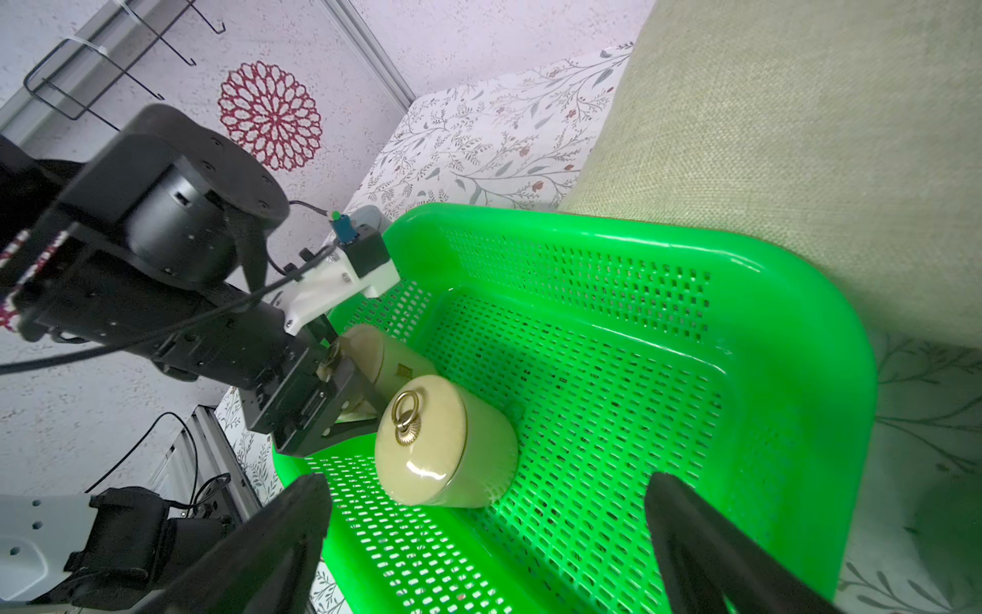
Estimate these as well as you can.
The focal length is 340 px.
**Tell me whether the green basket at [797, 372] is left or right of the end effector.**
right

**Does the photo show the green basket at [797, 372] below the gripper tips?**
no

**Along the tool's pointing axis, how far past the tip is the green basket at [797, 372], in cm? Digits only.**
7.0

